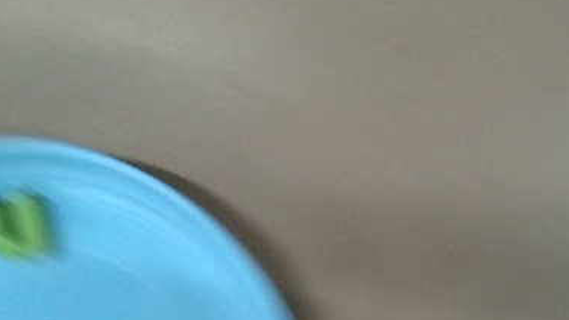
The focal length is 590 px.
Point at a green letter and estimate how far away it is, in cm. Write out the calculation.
Position in the image: (17, 225)
Edge pixels: (9, 193), (25, 258)
Size in pixels = √((25 - 9)² + (258 - 193)²) = 67 px
Physical size ≈ 2.4 cm
Depth = focal length × physical size / size in pixels = 590 × 2.4 / 67 = 21.1 cm
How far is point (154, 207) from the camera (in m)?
0.203
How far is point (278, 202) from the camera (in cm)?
21.1
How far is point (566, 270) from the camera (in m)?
0.202
